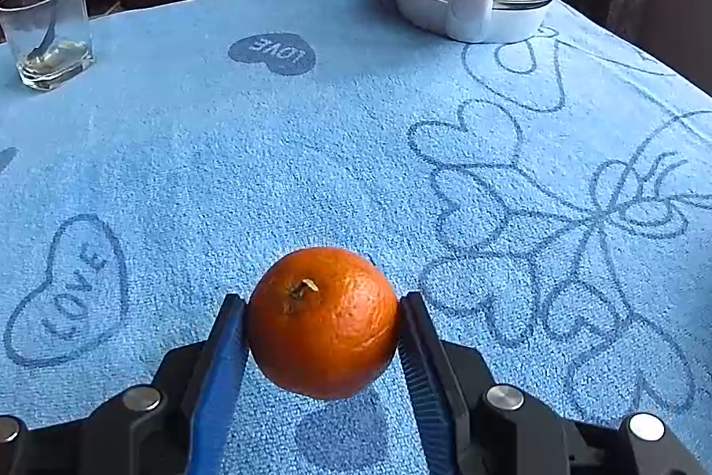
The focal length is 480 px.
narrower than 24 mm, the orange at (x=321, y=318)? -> No.
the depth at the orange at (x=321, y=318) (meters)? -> About 0.106 m.
